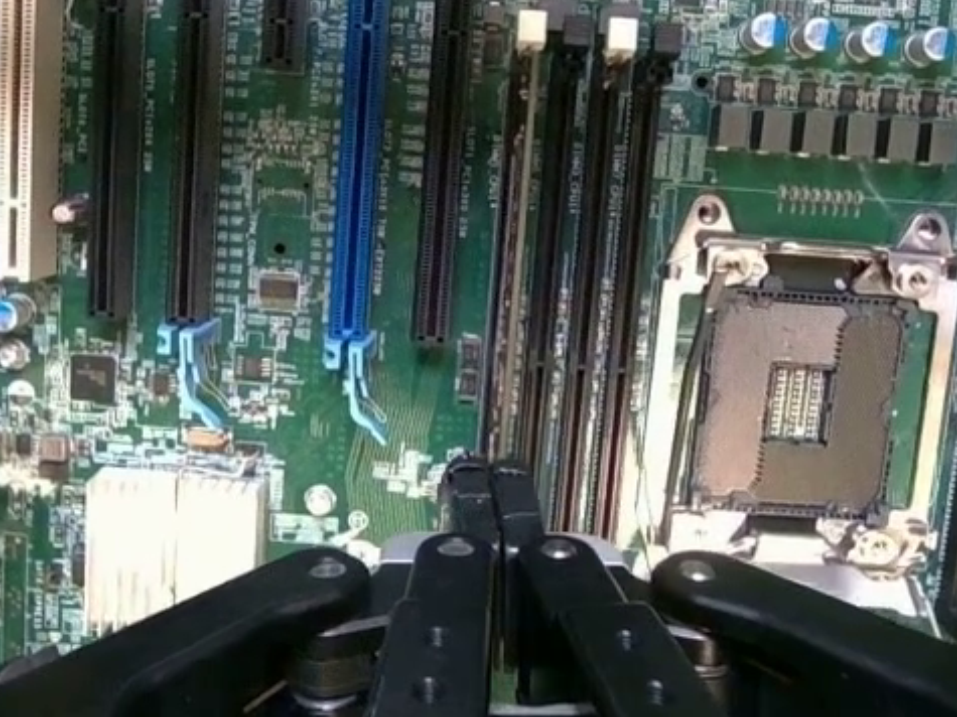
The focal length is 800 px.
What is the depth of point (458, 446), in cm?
20.6
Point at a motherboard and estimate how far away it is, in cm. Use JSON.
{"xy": [373, 139], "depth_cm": 19.2}
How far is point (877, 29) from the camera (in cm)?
18.5
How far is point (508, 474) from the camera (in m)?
0.144
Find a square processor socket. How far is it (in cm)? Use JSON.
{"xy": [794, 411], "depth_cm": 20.2}
